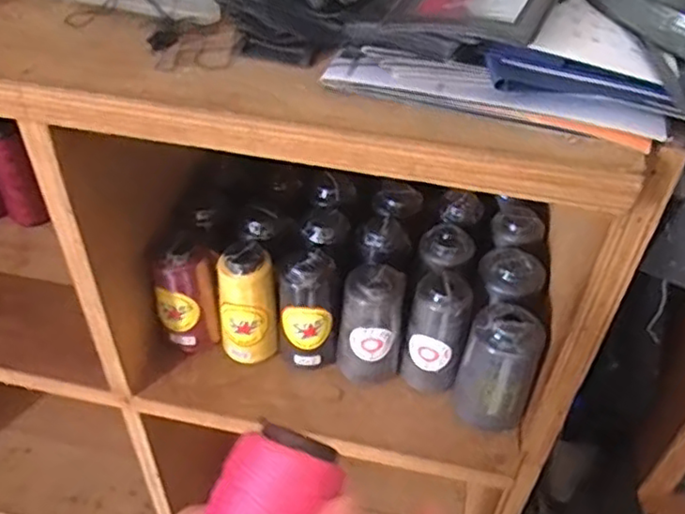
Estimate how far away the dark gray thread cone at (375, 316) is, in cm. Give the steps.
Edge pixels: (377, 263), (365, 383)
Actual span ≈ 9.9 cm
Span in pixels = √((377 − 365)² + (383 − 263)²) = 121 px
Focal length ≈ 650 px
Depth = focal length × actual span / span in pixels = 650 × 9.9 / 121 = 53.2 cm
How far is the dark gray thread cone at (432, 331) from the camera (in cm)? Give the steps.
Edge pixels: (451, 271), (423, 391)
Actual span ≈ 10.0 cm
Span in pixels = √((451 − 423)² + (391 − 271)²) = 123 px
Depth = focal length × actual span / span in pixels = 650 × 10.0 / 123 = 52.8 cm
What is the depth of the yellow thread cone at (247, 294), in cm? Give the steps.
Edge pixels: (243, 240), (251, 364)
Actual span ≈ 10.3 cm
Span in pixels = √((251 − 243)² + (364 − 240)²) = 124 px
Depth = focal length × actual span / span in pixels = 650 × 10.3 / 124 = 54.0 cm
